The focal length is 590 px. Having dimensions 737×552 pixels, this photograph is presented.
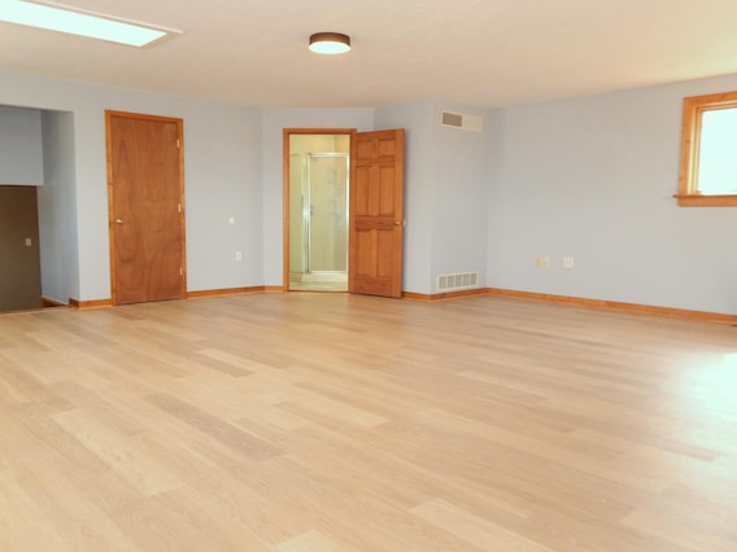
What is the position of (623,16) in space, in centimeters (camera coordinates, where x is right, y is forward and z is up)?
(175, 413, 178)

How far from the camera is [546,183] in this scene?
24.2 feet

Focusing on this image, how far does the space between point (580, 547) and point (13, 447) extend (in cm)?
228

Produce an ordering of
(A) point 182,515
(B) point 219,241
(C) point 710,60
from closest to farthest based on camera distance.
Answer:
(A) point 182,515
(C) point 710,60
(B) point 219,241

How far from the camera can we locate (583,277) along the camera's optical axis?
7074mm

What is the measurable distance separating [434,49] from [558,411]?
3213 mm

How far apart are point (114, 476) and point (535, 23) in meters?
3.94

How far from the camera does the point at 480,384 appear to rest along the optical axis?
3596 millimetres

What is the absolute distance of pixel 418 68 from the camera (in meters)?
5.55

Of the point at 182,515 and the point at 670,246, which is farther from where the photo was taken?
the point at 670,246

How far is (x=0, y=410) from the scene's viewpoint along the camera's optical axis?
3.00m

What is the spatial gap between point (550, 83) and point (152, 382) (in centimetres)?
496

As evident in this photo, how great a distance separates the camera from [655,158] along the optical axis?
6.41m

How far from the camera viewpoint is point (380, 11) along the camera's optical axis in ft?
13.2

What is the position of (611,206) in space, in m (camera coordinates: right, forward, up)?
(2.75, 6.79, 0.78)

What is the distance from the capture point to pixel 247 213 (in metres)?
7.66

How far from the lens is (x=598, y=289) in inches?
273

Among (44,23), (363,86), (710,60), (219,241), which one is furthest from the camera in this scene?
(219,241)

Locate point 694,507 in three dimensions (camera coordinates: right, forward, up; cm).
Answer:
(113, 208, -80)

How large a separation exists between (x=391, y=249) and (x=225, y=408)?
4.51 m

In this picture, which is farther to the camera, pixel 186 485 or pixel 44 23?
pixel 44 23

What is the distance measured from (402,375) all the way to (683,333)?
3020 mm
